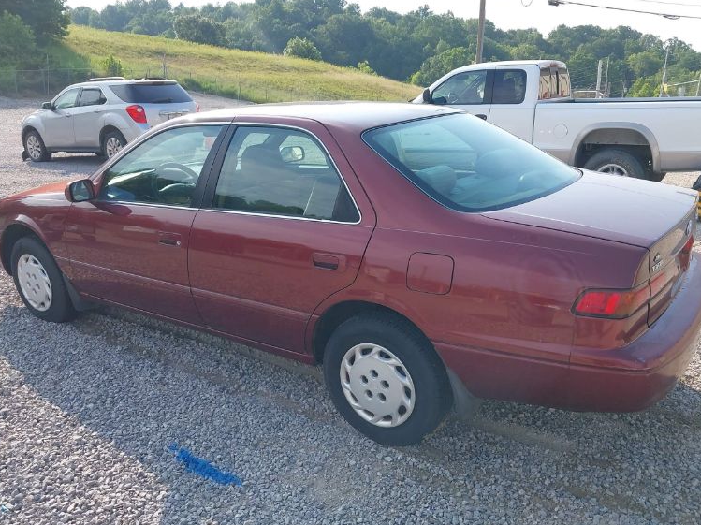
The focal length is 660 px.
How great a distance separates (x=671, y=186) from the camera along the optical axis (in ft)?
12.7

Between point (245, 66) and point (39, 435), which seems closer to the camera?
point (39, 435)

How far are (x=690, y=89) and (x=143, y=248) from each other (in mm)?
31472

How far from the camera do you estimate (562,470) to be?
318 centimetres

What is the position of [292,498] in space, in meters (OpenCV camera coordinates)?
(-0.27, 1.10, 3.04)

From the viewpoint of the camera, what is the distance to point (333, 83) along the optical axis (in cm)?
4698

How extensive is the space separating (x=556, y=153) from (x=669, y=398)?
595cm

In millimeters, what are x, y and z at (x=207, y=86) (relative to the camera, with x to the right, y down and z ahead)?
(-7512, -9230, 34550)

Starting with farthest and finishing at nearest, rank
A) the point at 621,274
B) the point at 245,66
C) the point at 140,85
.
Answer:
the point at 245,66 > the point at 140,85 > the point at 621,274

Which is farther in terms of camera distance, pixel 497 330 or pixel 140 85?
pixel 140 85

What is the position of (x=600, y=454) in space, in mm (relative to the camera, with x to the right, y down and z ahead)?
(1266, 972, 3300)

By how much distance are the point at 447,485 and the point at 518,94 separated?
25.3ft

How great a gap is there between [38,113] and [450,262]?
1364cm

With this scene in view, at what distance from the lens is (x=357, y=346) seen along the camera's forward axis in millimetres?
3329

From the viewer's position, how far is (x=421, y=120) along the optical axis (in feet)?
12.8

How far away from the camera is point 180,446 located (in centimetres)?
347

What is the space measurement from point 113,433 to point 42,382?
94 cm

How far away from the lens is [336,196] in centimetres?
339

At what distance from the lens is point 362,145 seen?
11.1 ft

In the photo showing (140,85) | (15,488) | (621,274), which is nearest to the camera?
(621,274)

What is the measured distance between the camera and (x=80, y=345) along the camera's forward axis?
4.76m

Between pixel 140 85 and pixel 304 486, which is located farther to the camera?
pixel 140 85

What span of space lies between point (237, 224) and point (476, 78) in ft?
23.8
